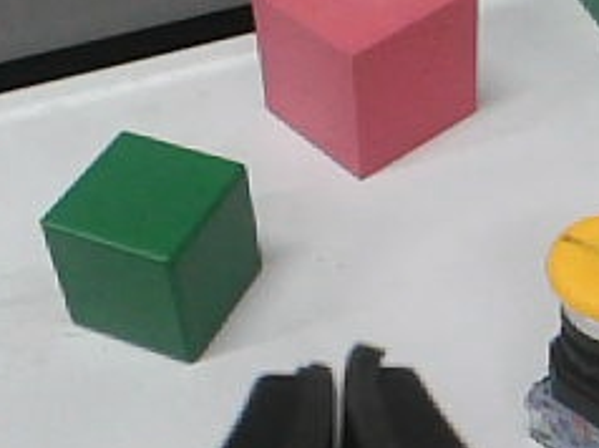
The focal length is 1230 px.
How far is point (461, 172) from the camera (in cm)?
45.9
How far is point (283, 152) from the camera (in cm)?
47.5
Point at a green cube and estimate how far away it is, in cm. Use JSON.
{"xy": [149, 235], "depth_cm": 37.6}
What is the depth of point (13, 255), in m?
0.445
